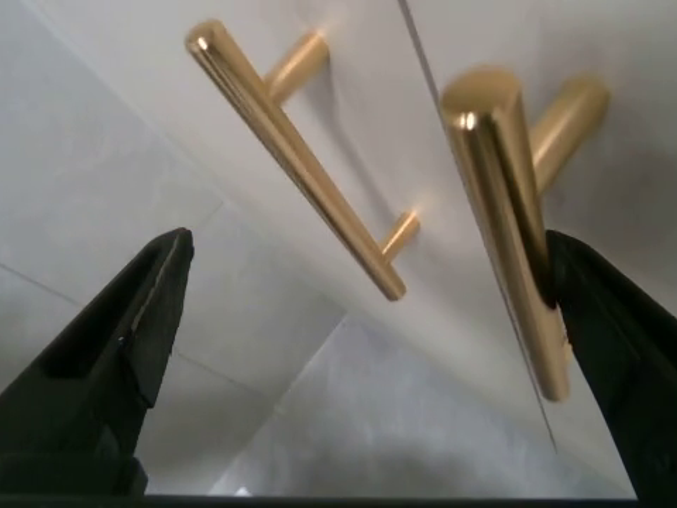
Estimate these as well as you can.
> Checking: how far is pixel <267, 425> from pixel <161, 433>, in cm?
Looks like 21.0 cm.
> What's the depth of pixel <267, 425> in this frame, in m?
Pixel <267, 425> sits about 0.842 m away.
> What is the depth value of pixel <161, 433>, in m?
I'd say 0.688 m.
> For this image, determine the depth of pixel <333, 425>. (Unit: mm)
About 786 mm from the camera.
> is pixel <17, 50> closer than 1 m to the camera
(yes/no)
Yes
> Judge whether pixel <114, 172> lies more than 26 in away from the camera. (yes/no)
No
